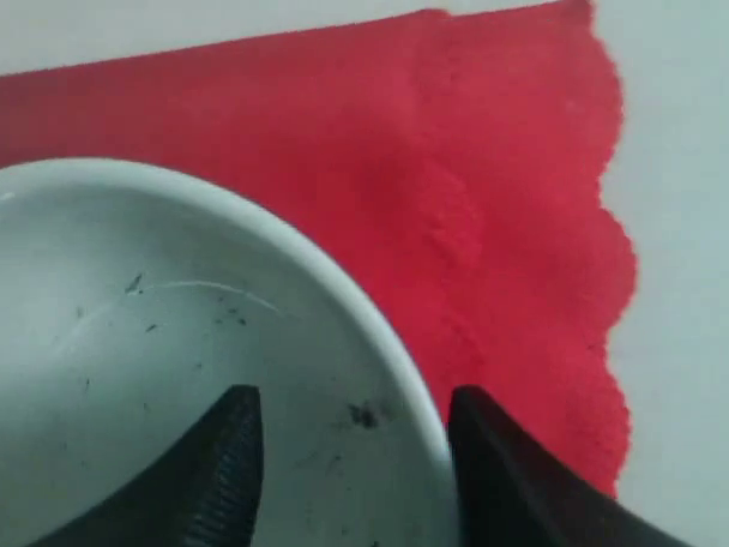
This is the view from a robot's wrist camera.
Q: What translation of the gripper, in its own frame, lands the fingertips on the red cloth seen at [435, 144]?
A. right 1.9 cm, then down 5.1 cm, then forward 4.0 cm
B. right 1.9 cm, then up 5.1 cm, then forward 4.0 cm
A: B. right 1.9 cm, then up 5.1 cm, then forward 4.0 cm
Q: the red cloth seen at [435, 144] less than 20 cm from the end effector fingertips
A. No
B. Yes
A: B. Yes
